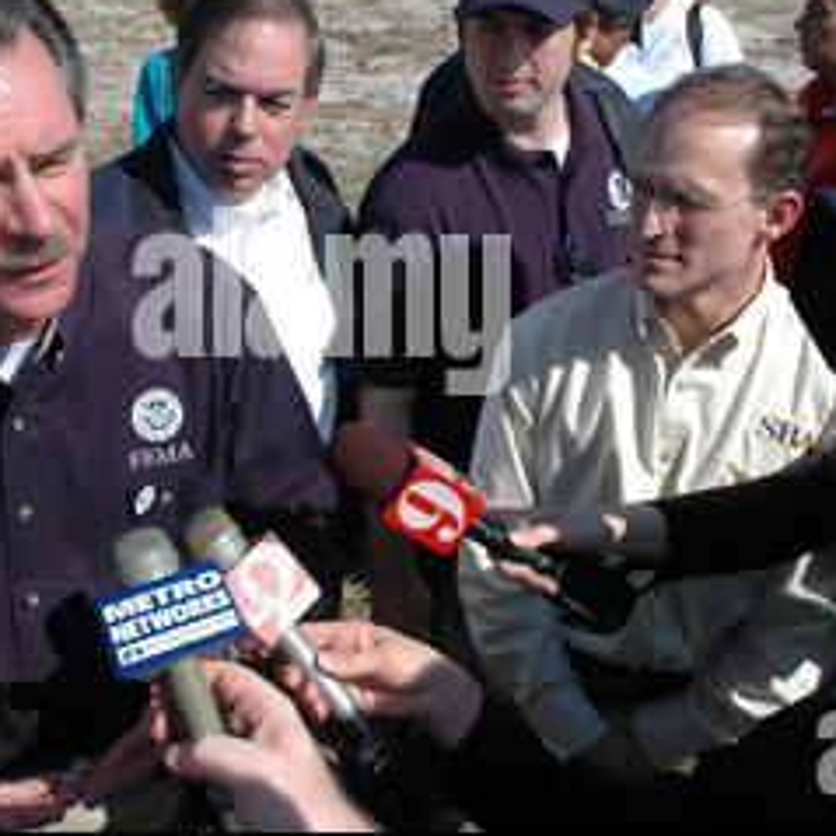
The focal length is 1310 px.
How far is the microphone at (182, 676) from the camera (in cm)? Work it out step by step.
Edge pixels: (137, 527), (195, 739)
Actual span across the view: about 23.6 cm
Span in pixels = sqrt((195 - 137)^2 + (739 - 527)^2) = 220 px
Distance from the camera = focal length * actual span / span in pixels = 1310 * 23.6 / 220 = 140.5 cm
